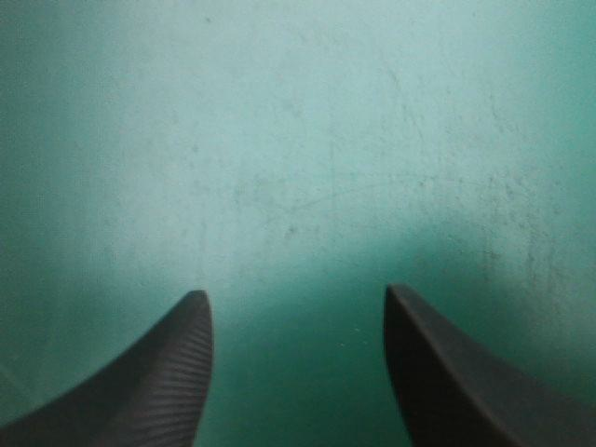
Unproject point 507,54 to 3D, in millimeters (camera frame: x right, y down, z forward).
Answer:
(185, -127, 404)

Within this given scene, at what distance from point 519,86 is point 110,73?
0.33 meters

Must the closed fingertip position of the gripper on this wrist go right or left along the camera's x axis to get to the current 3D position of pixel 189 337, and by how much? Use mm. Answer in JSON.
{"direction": "left", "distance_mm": 24}

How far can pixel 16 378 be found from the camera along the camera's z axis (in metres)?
0.22

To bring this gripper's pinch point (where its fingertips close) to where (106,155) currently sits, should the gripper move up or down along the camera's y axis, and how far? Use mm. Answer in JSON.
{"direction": "up", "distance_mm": 56}

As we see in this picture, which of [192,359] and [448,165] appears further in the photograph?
[448,165]

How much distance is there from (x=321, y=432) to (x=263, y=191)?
0.498 ft

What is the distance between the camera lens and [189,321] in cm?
9.8

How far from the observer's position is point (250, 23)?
30.1cm

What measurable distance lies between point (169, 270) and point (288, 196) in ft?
0.28

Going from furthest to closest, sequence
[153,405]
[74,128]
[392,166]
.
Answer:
[392,166] > [74,128] > [153,405]

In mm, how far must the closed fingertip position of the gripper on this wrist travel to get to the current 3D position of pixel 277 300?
165

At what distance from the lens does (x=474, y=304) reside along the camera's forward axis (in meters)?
0.35

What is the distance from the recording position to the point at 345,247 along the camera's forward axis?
30.7 centimetres

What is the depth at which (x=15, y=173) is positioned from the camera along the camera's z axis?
0.759 feet

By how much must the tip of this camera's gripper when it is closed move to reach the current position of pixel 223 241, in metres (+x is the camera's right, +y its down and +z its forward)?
(-0.044, -0.007, 0.152)

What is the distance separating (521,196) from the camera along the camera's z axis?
1.273 feet

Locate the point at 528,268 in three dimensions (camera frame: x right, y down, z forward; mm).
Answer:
(191, 56, 379)

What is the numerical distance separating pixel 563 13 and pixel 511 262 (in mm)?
257

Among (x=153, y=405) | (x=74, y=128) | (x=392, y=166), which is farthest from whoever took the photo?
(x=392, y=166)

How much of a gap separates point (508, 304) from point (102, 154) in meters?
0.31

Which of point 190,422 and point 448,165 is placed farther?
point 448,165

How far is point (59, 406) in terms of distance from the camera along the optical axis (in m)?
0.07

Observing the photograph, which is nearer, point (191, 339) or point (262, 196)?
point (191, 339)

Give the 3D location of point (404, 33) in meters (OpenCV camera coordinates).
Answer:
(0.085, -0.128, 0.357)

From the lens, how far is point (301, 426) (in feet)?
0.91

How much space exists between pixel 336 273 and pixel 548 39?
31.4 cm
